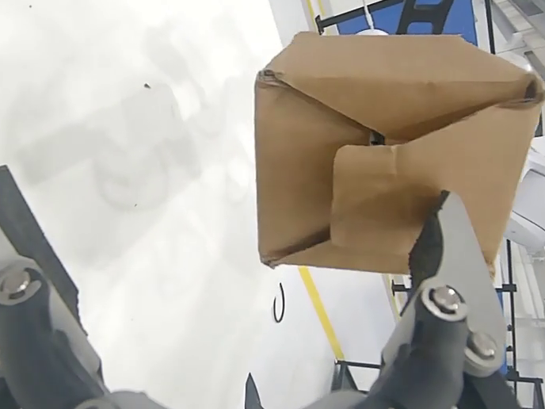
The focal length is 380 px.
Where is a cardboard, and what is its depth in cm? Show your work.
Pixel: (341, 196)
Endpoints: (255, 152), (525, 156)
Apparent size = sqrt((525 - 255)**2 + (156 - 152)**2) = 270 px
Physical size ~ 8.6 cm
Distance from the camera = focal length * physical size / apparent size = 380 * 8.6 / 270 = 12.1 cm
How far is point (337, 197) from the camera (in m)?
0.128
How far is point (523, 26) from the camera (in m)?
5.637
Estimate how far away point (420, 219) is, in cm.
12.9
